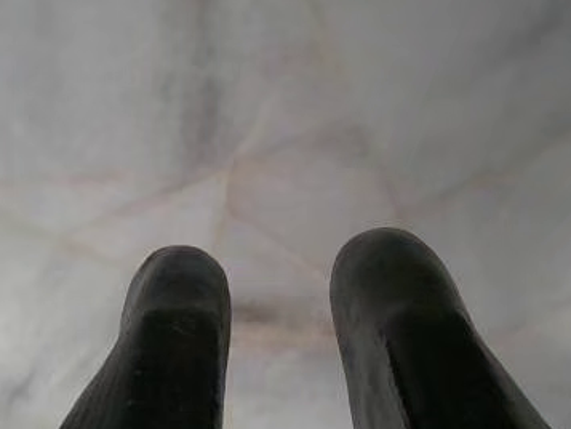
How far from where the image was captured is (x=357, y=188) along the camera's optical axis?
67.1cm

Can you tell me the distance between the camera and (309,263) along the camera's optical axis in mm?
668

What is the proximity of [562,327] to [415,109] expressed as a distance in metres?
0.260

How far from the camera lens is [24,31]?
70.1 centimetres

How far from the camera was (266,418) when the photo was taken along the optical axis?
0.660m

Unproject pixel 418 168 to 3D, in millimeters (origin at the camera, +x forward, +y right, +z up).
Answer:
(671, 133, 45)

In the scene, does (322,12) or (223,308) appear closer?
(223,308)

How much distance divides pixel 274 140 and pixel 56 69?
0.819 ft

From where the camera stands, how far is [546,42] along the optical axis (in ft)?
2.223

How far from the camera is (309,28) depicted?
0.685 m

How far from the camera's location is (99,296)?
26.67 inches

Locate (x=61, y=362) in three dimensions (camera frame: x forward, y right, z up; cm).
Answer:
(67.7, -24.1, -15.9)

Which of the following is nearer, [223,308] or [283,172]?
[223,308]

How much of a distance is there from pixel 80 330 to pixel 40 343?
0.156 feet

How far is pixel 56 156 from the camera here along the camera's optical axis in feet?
2.259

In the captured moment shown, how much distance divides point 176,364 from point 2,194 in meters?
0.692

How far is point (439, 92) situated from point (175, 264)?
62.2 centimetres

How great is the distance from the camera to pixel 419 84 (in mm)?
677

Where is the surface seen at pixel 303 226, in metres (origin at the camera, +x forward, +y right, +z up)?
(0.671, 0.017, -0.013)

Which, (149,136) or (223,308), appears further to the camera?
(149,136)

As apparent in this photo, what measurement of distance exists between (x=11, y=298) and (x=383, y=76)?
0.459 m
